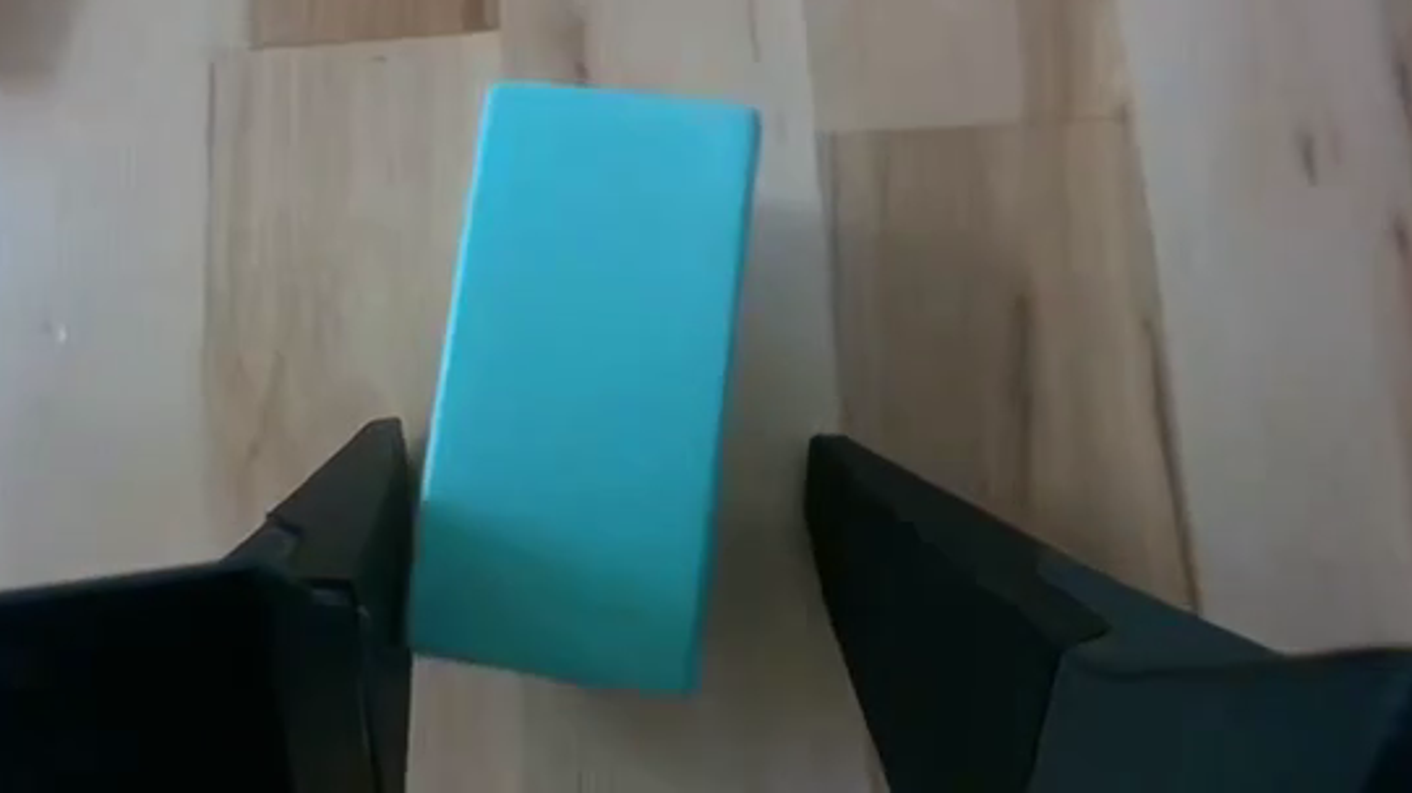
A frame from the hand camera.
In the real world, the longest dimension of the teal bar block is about 5.8 centimetres.
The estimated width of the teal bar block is 2.8 centimetres.
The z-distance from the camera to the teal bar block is 8.2 centimetres.
